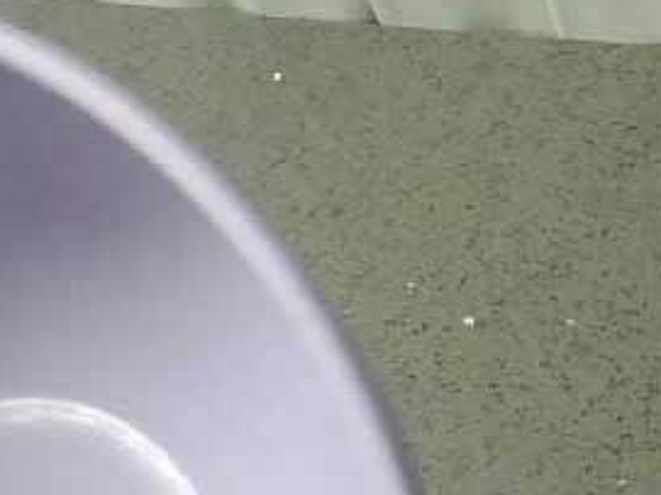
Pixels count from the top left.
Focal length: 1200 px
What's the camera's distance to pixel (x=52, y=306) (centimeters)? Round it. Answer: 16 cm
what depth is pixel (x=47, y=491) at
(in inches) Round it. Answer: 7 in
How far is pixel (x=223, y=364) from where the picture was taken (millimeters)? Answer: 149 mm
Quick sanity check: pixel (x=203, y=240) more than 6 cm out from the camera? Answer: yes
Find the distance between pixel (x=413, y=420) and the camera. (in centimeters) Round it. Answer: 56 cm
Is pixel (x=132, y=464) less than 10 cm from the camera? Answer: no
